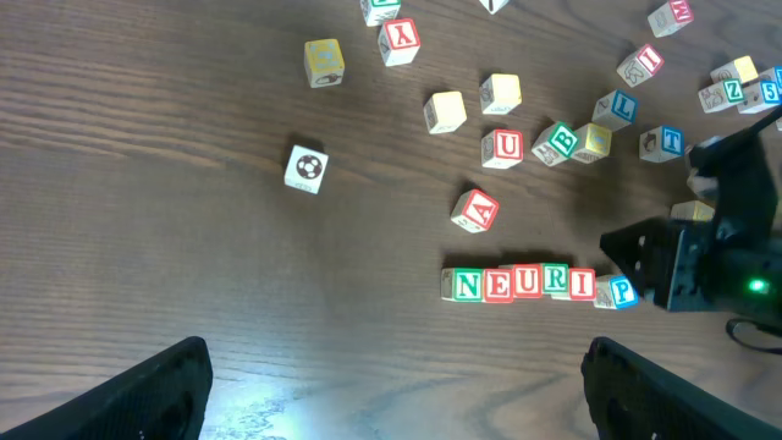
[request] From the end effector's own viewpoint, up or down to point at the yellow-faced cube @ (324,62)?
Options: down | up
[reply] up
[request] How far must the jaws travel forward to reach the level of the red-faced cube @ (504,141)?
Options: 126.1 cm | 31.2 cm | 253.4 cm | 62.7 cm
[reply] 31.2 cm
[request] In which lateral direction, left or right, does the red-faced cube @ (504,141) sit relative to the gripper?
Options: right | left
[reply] right
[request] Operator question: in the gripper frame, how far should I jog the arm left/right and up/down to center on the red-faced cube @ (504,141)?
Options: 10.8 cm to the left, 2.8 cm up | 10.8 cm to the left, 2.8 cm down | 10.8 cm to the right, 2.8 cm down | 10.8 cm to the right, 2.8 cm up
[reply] 10.8 cm to the right, 2.8 cm down
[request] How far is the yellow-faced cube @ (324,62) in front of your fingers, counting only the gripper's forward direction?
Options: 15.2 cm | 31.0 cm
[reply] 31.0 cm
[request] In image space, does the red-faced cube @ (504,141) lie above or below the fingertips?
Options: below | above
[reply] above
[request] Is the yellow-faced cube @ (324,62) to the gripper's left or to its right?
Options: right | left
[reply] left
